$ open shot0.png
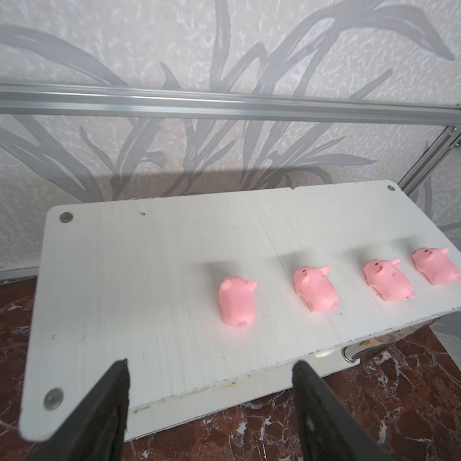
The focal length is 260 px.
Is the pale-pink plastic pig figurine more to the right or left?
Right.
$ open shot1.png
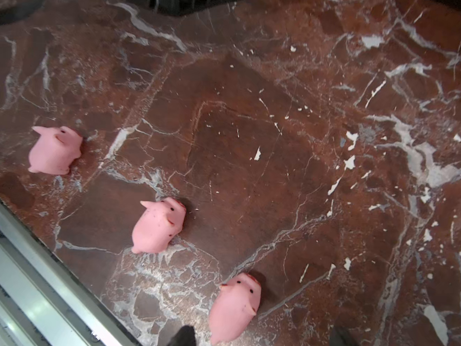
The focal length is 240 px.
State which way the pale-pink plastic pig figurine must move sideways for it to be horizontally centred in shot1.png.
Right.
